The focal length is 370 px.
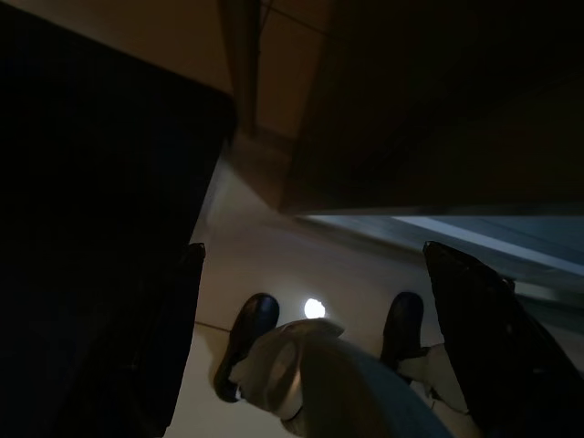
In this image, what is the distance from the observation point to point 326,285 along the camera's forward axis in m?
0.698

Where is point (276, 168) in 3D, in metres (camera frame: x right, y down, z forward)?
(-0.033, -0.091, 0.683)

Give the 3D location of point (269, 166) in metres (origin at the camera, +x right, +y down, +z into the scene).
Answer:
(-0.046, -0.094, 0.681)

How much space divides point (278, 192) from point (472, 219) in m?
0.339

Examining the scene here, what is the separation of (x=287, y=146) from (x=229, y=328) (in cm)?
34.4

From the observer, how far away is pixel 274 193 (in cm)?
68.2

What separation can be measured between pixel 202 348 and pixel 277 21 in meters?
0.607

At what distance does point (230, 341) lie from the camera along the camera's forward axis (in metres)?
0.657

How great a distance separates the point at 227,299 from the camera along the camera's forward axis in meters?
0.660

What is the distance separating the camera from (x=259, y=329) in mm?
639

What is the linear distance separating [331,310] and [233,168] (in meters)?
0.320

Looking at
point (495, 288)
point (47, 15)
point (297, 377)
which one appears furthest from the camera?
point (47, 15)

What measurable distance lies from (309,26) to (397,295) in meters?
0.540

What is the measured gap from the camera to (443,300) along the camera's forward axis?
0.331 ft

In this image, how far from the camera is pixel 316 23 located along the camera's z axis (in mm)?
695

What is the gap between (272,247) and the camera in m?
0.679

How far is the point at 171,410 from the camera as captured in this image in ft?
0.275

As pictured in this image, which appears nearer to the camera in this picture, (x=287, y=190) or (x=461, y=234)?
(x=461, y=234)

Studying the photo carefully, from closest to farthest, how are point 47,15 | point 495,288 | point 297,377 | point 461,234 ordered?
point 495,288 → point 297,377 → point 461,234 → point 47,15

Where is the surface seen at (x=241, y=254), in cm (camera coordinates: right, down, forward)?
(-9.6, 6.4, 66.7)

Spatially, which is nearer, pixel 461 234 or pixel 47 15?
pixel 461 234

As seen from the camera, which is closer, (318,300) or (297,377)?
(297,377)

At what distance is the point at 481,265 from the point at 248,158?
60.8cm
